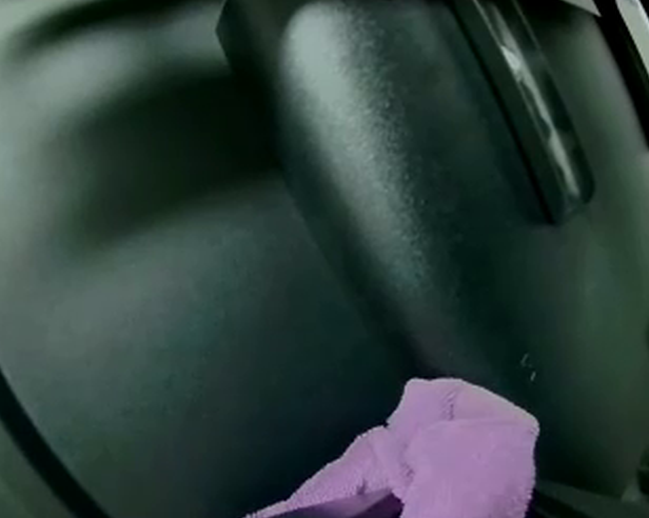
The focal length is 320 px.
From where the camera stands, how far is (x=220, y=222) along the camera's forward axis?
11.4cm

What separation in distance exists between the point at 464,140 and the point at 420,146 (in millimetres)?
20

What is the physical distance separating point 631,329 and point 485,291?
125 mm

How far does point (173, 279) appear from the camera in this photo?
107 mm

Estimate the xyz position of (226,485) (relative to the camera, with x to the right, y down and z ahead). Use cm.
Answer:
(-4.4, 8.3, 11.0)

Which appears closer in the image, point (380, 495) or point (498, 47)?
point (380, 495)

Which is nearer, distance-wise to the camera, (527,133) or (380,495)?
(380,495)

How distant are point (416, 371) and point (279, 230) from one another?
71mm

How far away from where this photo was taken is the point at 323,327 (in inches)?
4.53

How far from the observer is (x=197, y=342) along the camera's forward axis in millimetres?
106

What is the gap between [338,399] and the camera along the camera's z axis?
0.111 meters

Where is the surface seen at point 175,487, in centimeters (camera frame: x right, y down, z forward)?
(-6.5, 8.2, 11.0)

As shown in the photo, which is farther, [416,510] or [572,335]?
[572,335]

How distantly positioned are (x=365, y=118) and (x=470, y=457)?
0.106 m

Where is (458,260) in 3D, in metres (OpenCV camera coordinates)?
(0.044, -0.001, 0.102)

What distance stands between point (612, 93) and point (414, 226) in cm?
21.4

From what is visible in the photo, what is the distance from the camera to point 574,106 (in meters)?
0.139

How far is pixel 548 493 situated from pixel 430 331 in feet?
0.211

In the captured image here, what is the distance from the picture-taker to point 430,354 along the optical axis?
104 millimetres

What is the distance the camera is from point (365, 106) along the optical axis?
0.338 feet

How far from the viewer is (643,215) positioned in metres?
0.151
